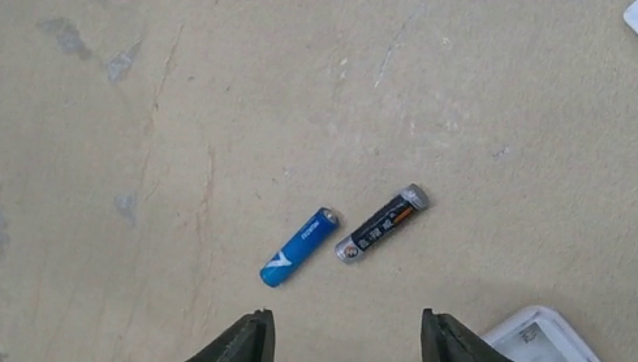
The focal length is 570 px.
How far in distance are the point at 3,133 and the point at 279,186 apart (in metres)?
0.188

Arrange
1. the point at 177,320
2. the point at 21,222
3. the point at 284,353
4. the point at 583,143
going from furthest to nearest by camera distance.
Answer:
the point at 21,222 → the point at 177,320 → the point at 284,353 → the point at 583,143

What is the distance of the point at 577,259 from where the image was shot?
190mm

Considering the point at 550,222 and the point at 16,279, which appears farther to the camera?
the point at 16,279

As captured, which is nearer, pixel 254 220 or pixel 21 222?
pixel 254 220

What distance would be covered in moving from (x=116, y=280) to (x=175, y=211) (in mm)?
57

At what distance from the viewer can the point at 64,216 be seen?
31.5 cm

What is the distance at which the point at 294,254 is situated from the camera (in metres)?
0.234

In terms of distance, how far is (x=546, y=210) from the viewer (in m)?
0.195

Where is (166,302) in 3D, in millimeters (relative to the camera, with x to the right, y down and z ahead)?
(-76, 61, 283)

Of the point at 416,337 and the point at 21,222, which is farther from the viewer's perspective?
the point at 21,222

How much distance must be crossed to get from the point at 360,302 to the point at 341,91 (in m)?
0.086

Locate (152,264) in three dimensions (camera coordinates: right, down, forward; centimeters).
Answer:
(-8.2, 4.2, 28.5)

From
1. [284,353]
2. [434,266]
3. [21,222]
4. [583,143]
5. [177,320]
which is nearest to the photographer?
[583,143]

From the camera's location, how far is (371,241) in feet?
0.717

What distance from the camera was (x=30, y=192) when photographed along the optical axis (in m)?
0.327

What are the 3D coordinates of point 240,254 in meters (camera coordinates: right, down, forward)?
(-0.036, 0.034, 0.259)

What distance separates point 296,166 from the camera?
24.3 cm

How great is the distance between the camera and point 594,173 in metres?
0.187

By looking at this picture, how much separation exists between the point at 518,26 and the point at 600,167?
0.056 metres

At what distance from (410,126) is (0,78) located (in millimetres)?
246

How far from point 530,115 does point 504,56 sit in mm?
23

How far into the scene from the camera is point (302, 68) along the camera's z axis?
0.785 feet
